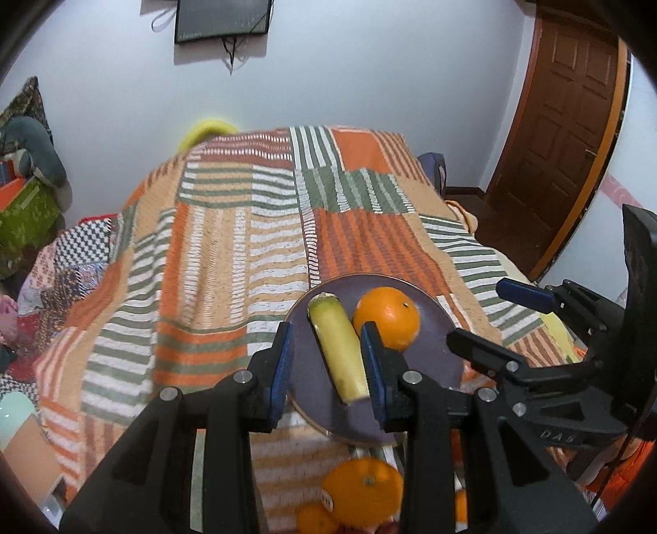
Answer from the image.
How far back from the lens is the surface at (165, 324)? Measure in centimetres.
Somewhere near 20.4 cm.
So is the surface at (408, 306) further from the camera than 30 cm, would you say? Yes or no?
no
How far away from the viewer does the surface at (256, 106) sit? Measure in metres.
About 0.962 m from the camera.
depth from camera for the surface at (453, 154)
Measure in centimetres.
Estimated at 156.2 cm.
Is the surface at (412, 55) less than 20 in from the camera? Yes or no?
no
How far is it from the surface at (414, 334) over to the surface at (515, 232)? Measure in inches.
Around 80.0 in.
